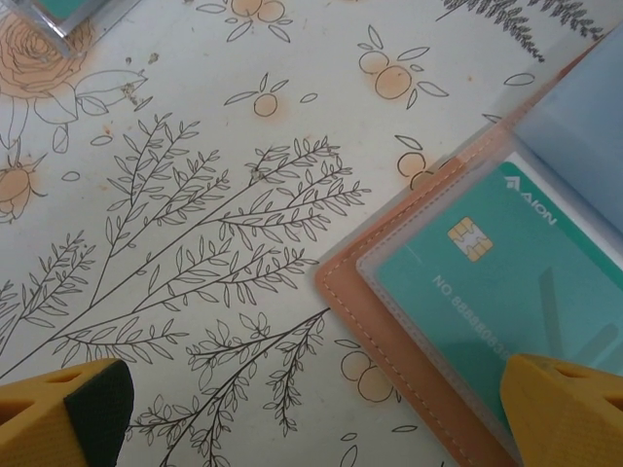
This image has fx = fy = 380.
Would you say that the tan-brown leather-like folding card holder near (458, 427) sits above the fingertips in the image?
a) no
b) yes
a
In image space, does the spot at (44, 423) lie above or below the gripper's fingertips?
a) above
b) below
b
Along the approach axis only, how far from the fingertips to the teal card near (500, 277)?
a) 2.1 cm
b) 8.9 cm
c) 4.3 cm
a
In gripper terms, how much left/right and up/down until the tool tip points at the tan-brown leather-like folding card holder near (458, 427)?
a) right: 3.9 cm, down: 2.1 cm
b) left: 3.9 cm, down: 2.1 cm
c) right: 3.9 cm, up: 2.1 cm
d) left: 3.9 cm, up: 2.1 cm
a
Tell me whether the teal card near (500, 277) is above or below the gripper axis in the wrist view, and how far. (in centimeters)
Up: 1.5 cm
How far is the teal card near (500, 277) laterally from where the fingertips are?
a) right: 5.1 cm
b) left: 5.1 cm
a
